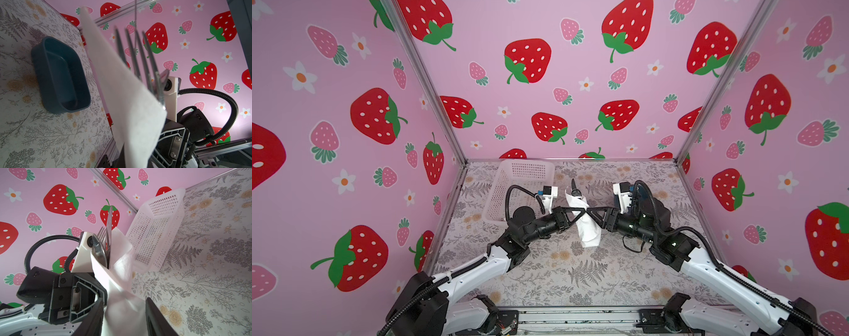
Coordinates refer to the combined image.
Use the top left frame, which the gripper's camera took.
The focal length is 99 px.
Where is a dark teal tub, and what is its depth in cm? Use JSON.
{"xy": [58, 71], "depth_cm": 38.9}
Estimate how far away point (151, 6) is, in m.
0.648
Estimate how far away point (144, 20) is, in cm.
65.9
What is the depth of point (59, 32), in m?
0.464
